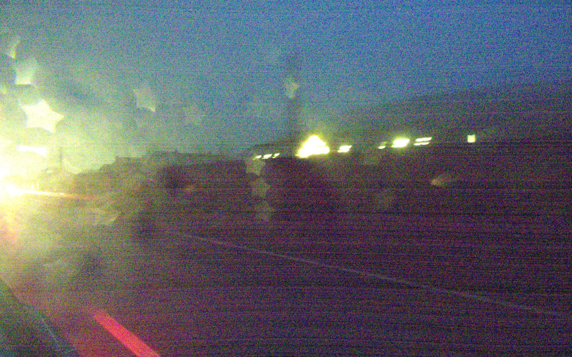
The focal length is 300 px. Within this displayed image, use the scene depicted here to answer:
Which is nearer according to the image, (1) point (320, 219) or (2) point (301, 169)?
(1) point (320, 219)

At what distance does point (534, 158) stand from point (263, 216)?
5.67 meters

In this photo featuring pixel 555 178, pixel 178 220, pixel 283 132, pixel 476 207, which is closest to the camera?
pixel 555 178

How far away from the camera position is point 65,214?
15.0m

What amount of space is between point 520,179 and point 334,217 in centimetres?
339

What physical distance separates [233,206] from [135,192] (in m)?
9.51

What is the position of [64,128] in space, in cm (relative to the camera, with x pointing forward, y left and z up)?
(352, 257, 56)

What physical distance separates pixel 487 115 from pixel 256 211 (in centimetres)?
555

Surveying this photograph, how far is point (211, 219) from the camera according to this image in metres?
9.86

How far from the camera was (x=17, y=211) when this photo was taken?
17004mm

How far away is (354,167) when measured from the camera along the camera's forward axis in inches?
288

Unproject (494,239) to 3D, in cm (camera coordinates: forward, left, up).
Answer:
(480, -344, -97)

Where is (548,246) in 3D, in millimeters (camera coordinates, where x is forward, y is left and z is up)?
(4562, -4097, -1033)

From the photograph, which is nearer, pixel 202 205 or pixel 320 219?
pixel 320 219

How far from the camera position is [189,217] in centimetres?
1143

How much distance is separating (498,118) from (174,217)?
397 inches

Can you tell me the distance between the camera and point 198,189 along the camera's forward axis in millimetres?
11836

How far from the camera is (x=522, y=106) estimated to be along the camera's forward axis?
206 inches

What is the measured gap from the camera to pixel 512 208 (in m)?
5.22

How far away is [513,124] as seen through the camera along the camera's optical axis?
527 cm

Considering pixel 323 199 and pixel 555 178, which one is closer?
pixel 555 178

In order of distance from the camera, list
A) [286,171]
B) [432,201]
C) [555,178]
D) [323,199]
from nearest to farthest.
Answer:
[555,178] < [432,201] < [323,199] < [286,171]

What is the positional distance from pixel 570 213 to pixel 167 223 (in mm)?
10857
